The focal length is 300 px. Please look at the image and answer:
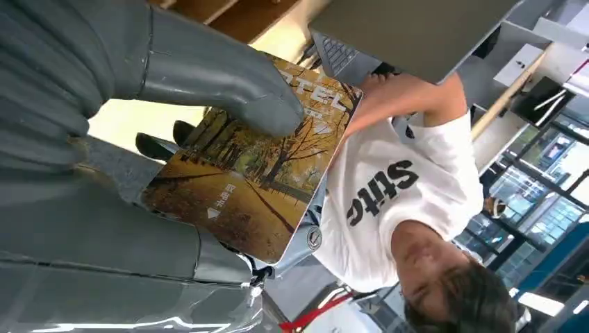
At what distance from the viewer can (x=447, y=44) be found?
13.58 inches

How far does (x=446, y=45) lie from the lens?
0.35m

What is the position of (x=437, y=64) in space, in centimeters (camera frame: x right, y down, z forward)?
(16.3, -11.9, 34.1)

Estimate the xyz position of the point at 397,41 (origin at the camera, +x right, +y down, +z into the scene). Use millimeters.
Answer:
(130, -161, 380)

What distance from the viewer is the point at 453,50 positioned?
1.110 feet

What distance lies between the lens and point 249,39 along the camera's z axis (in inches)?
10.45

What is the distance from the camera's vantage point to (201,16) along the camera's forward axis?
0.25 meters

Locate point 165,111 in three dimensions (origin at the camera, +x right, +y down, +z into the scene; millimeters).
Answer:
(-178, -79, 412)

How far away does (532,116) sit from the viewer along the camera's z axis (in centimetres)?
227.1

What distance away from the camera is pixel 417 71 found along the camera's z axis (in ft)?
1.15

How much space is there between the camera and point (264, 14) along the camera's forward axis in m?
0.27

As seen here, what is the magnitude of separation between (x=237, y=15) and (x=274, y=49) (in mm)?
200

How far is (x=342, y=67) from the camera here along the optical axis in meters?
0.62
